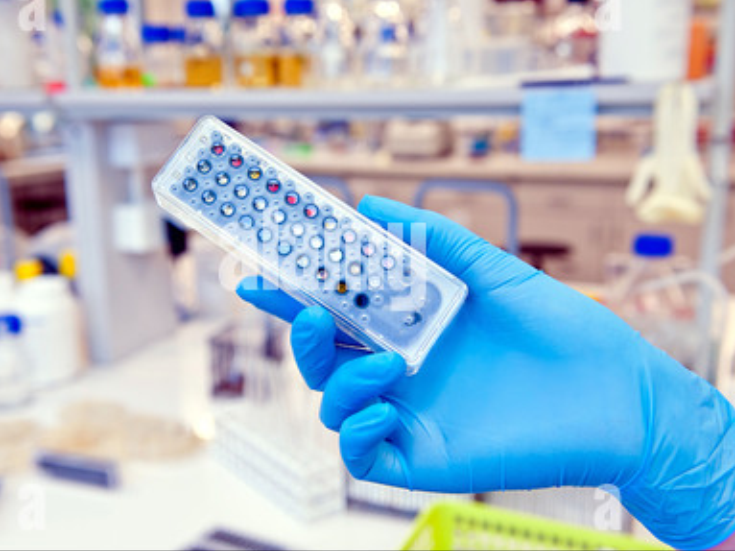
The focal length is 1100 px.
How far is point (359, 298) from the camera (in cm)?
47.8
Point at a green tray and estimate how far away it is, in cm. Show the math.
Location: (507, 532)
Edges: (415, 525), (666, 548)
Span in pixels = sqrt((666 - 415)^2 + (548 - 525)^2) = 252 px
True span: about 13.8 cm
Depth = focal length * true span / span in pixels = 1100 * 13.8 / 252 = 60.2 cm
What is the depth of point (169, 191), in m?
0.481
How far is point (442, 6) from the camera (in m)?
0.764
